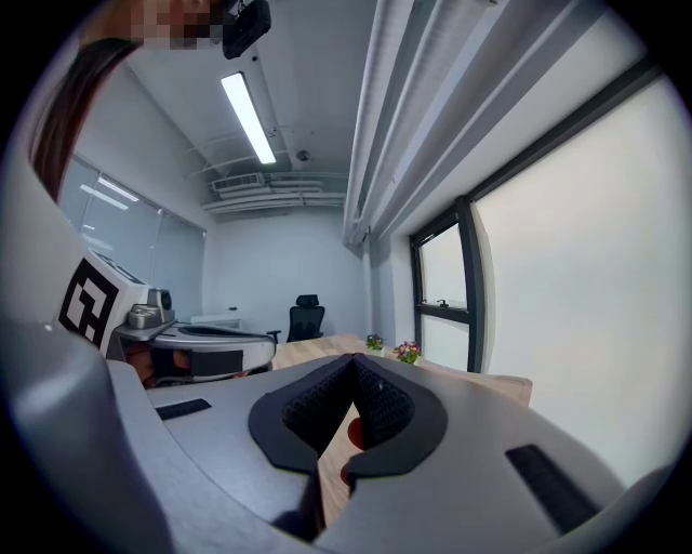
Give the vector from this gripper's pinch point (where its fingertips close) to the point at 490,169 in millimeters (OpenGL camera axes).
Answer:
(819, 688, -586)

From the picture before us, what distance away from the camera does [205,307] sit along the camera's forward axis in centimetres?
252.8

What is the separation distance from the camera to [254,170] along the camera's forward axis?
251.7 cm

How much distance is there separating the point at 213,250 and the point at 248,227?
0.877m

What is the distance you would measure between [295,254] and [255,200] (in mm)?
1241

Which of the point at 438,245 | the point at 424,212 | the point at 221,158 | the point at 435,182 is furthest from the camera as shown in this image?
the point at 221,158

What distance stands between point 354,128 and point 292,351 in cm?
269.4

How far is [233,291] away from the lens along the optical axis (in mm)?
2657

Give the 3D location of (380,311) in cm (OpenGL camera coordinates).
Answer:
(41.9, -55.1, -252.3)

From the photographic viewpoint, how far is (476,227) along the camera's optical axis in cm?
99.0

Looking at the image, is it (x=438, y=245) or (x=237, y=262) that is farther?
(x=237, y=262)

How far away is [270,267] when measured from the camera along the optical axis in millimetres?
2808

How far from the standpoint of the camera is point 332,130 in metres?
1.830

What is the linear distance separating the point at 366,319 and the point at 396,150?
7.419 ft

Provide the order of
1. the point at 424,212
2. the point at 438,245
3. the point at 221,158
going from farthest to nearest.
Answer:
the point at 221,158 > the point at 438,245 > the point at 424,212

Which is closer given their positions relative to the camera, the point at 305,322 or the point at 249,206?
the point at 305,322

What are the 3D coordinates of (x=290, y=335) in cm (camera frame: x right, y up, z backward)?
(-86.3, -81.8, -207.6)

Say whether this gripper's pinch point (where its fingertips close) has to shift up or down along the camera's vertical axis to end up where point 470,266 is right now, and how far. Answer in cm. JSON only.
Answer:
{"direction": "up", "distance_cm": 11.9}

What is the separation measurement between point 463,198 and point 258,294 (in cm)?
318.9

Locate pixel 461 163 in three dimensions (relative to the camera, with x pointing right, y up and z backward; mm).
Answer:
(589, 616, -693)

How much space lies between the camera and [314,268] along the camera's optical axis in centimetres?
290.1

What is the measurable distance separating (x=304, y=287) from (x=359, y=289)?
39.12 inches

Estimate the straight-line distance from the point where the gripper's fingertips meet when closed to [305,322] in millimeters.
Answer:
2242

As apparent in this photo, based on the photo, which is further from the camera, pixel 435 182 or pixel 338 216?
pixel 338 216

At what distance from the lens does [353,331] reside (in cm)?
283.7

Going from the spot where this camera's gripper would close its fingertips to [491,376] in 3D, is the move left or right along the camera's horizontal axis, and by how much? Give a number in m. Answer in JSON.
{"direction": "right", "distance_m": 0.589}

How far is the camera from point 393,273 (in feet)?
6.255
